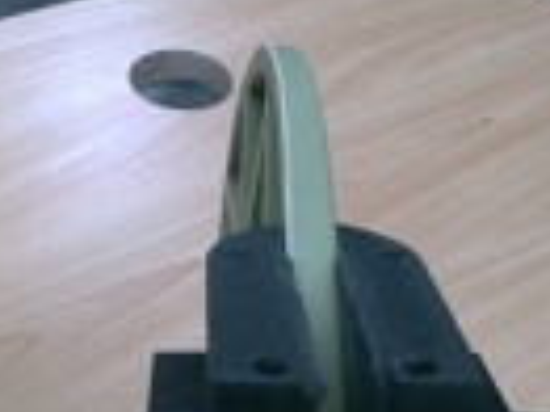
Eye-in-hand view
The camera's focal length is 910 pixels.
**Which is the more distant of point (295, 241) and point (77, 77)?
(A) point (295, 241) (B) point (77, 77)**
(B)

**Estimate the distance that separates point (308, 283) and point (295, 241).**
0.7 cm.

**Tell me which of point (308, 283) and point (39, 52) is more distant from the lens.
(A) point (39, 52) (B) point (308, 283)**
(A)

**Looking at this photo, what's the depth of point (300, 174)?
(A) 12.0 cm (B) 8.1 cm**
(A)

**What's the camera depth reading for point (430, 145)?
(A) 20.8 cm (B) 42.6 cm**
(B)

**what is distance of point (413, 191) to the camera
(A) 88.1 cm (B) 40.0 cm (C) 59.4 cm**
(B)

